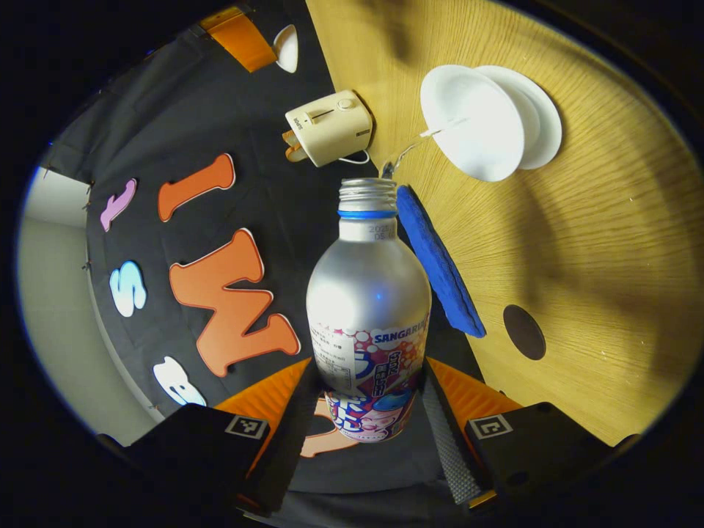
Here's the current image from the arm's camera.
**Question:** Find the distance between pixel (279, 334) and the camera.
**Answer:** approximately 51.7 cm

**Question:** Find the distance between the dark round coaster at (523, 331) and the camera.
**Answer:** approximately 22.6 cm

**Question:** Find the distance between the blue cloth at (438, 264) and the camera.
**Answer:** approximately 38.6 cm

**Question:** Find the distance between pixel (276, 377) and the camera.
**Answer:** approximately 11.4 cm

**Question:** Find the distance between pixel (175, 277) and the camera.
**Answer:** approximately 53.4 cm

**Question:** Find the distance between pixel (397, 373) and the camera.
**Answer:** approximately 10.0 cm

